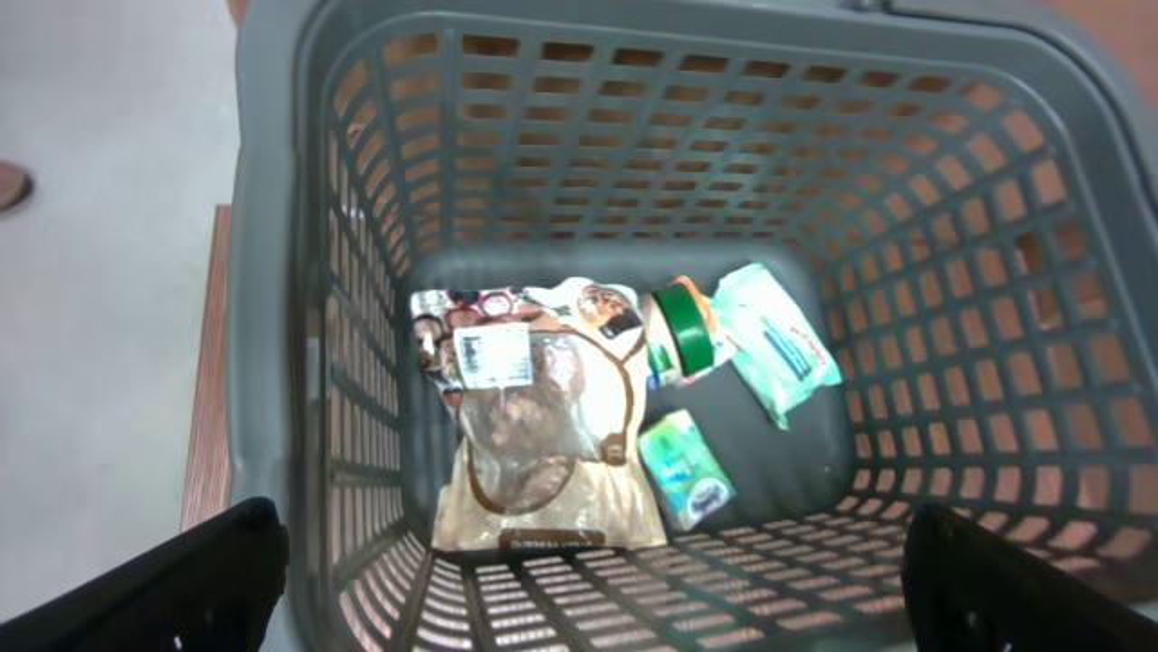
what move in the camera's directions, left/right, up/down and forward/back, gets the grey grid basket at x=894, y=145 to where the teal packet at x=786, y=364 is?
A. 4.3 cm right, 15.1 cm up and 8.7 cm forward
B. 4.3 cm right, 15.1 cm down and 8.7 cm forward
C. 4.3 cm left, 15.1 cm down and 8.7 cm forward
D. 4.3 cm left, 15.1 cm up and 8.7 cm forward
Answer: C.
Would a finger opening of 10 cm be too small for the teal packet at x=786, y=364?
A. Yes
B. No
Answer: B.
